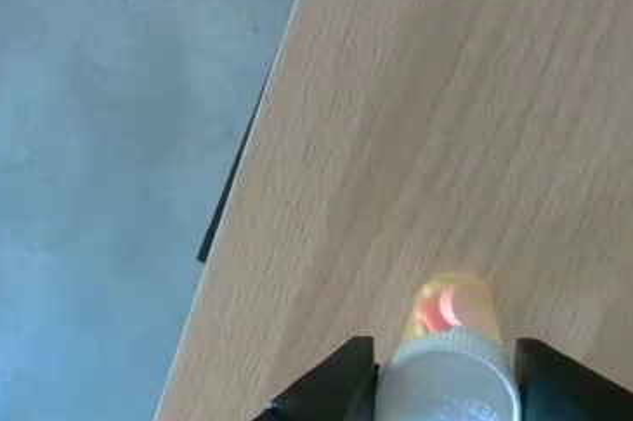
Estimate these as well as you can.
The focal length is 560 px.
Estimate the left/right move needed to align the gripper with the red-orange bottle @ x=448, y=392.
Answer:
Left by 0.1 in.
